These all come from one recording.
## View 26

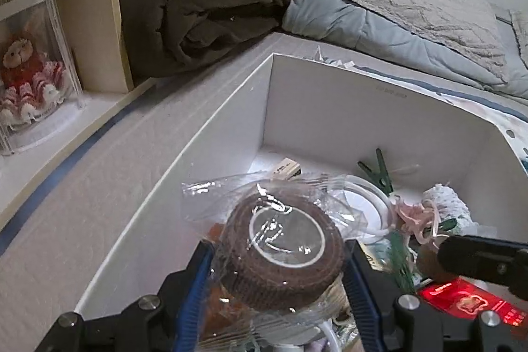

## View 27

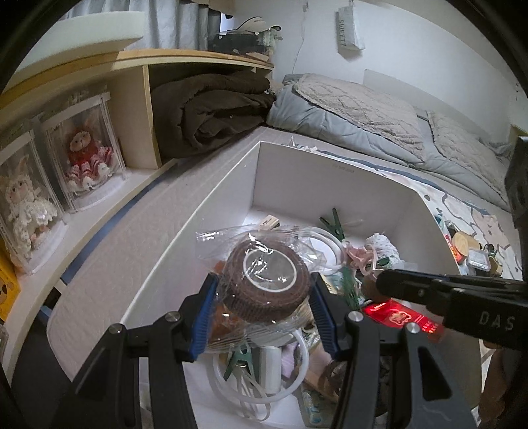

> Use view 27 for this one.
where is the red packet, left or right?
right
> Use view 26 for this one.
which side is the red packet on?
right
